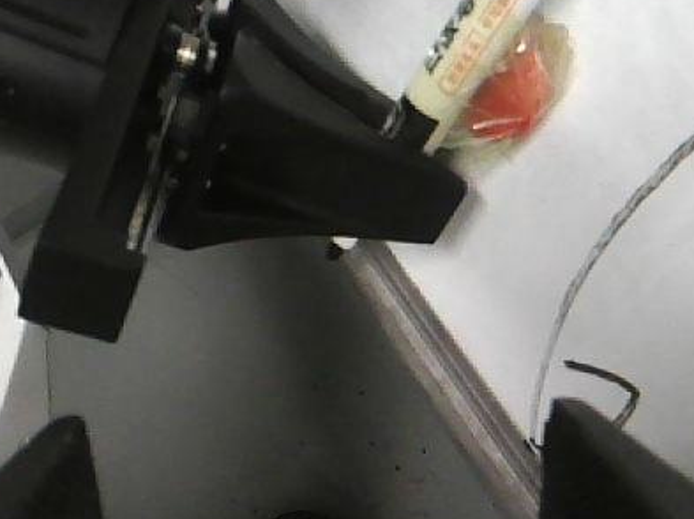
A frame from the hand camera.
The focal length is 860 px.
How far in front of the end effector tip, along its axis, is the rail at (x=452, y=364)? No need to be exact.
12 cm ahead.
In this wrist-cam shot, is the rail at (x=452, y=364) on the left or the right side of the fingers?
Right for the rail at (x=452, y=364).
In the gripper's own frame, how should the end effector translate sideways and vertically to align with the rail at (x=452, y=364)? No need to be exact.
Move 4 cm right and 5 cm down.
